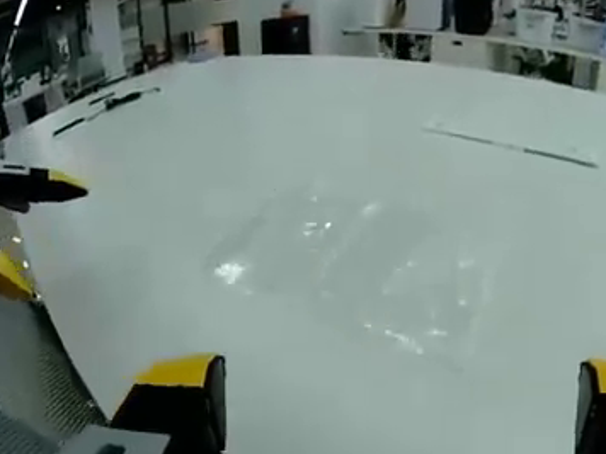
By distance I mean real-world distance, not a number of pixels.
(1) For the log: distance between point (x=368, y=73) and point (x=303, y=303)? Roughly is fine.
Solution: 860 mm
(2) For the log: distance between point (x=394, y=288) and point (x=320, y=31)? Roughly is fine.
Solution: 2772 mm
(3) For the log: distance between point (x=438, y=288) and point (x=508, y=179)? Roughly is fine.
Solution: 219 mm
(4) Say the depth of point (x=303, y=303). Roughly is fine.
Solution: 283 mm
